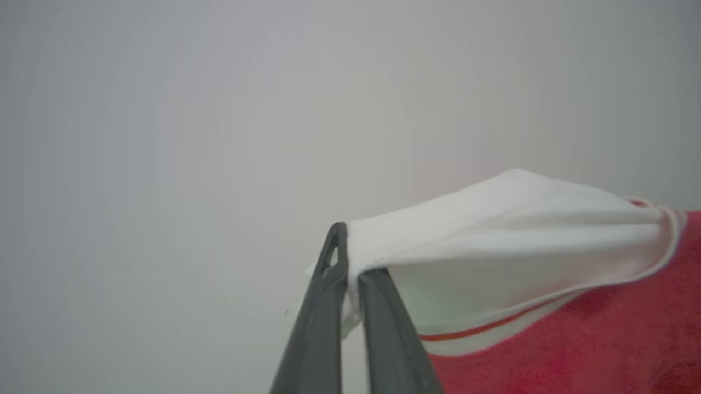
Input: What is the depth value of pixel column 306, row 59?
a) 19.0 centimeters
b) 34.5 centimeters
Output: b
